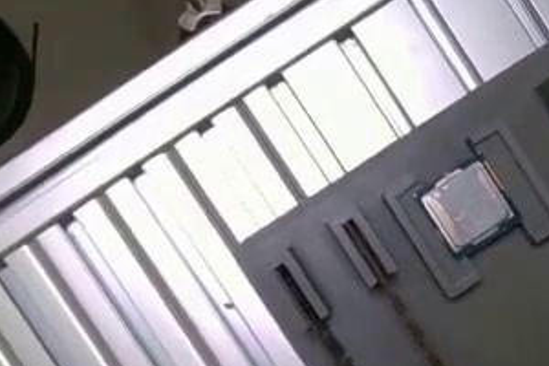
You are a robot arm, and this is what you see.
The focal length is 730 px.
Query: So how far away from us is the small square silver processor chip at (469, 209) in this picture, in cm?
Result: Approximately 32.8 centimeters
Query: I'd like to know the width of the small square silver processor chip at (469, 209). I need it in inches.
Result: Approximately 1.3 inches
